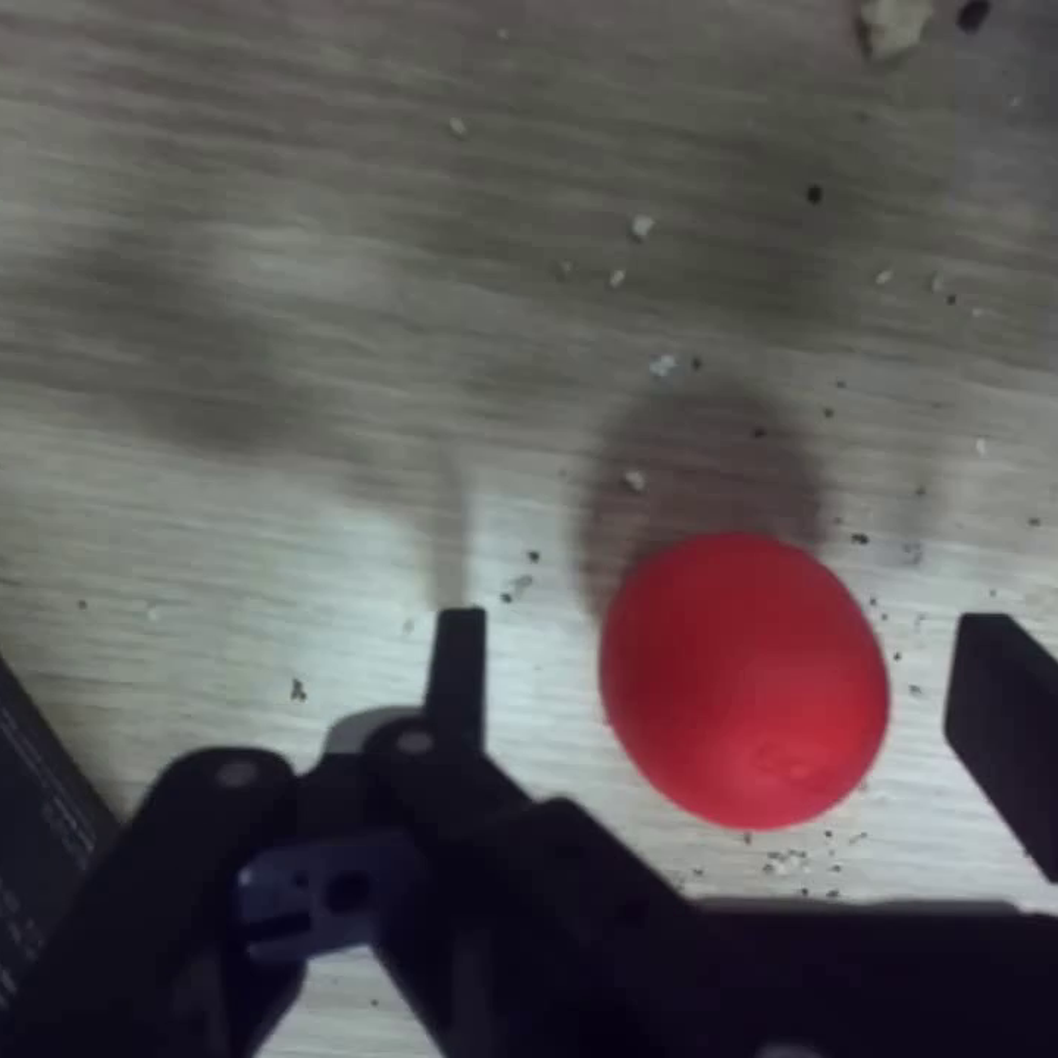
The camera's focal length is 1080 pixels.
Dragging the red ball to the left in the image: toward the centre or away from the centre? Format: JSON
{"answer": "toward the centre"}

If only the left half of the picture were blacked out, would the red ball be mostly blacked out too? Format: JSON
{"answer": "no"}

